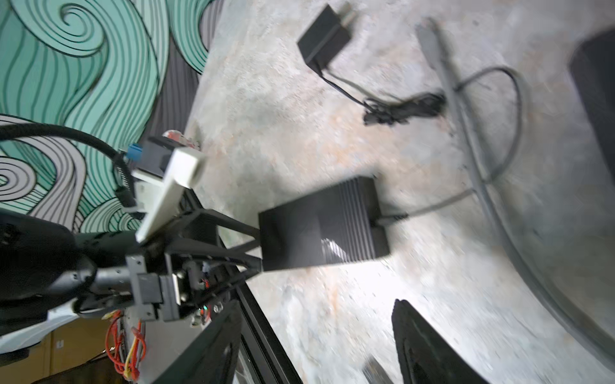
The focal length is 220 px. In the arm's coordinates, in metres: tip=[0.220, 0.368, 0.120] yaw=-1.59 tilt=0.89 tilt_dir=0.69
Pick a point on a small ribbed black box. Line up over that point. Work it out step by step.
Small ribbed black box: at (319, 229)
Going straight down, the gripper lands at: (397, 270)
Offset right in the image ≈ -0.061 m
Offset up in the image ≈ 0.031 m
Image right, in the arm's axes = (cos(yaw), sin(yaw)) = (cos(-1.59), sin(-1.59)) = (-0.019, -1.000)
Image up, in the arm's axes = (-sin(yaw), cos(yaw)) = (1.000, -0.019)
Move = offset right * image right + offset up * image up = -0.061 * (-0.019, -1.000) + 0.031 * (1.000, -0.019) = (0.032, 0.060) m
Target = tip + move = (0.220, 0.368) + (0.032, 0.060) = (0.252, 0.428) m
Distance to move = sqrt(0.032^2 + 0.060^2) = 0.068 m
Lined up before the move (within 0.02 m)? 0.068 >= 0.02, so no
